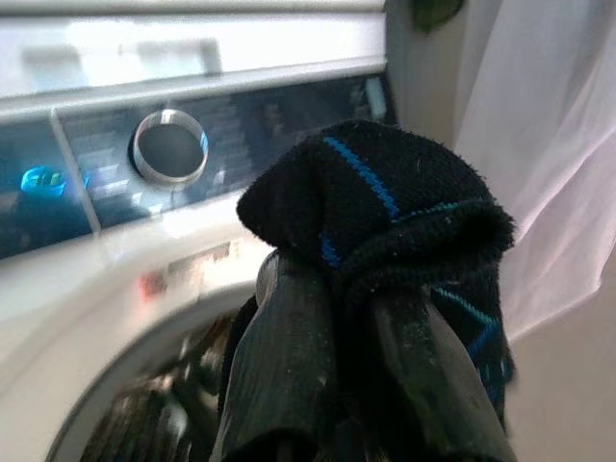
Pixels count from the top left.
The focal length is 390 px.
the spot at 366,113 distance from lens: 16 in
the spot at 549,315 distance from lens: 15 in
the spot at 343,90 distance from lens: 15 in
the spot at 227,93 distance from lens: 12 in
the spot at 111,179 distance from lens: 11 in
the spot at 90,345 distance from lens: 11 in
